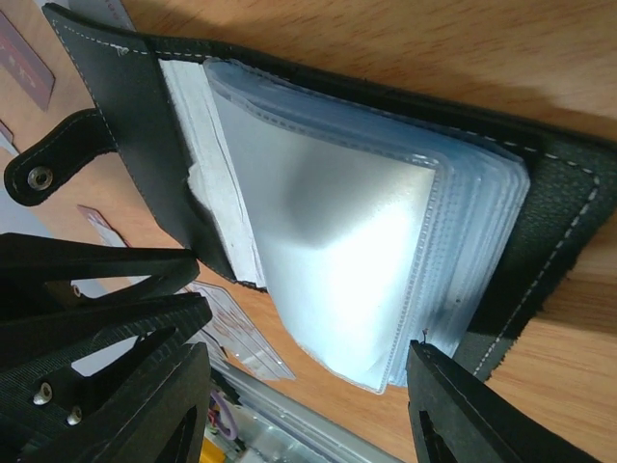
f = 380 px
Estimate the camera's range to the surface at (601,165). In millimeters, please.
Roughly 54 millimeters from the viewpoint.
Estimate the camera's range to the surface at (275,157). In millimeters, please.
Roughly 82 millimeters from the viewpoint.
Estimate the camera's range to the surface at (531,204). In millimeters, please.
Roughly 63 millimeters from the viewpoint.
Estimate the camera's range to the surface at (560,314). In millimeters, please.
Roughly 81 millimeters from the viewpoint.
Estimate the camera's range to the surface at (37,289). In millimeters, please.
Roughly 154 millimeters from the viewpoint.
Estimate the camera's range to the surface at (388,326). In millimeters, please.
Roughly 96 millimeters from the viewpoint.
